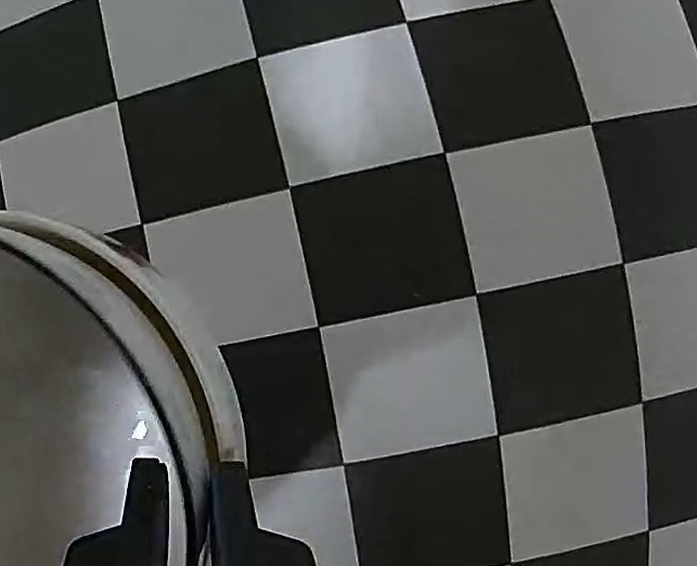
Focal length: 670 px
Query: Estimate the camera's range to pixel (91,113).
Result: 18.2 centimeters.
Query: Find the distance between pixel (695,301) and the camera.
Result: 17.3 centimeters.
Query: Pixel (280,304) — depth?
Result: 18.0 centimeters.
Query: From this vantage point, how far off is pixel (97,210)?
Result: 18.2 centimeters.
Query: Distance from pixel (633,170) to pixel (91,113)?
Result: 15.7 centimeters.
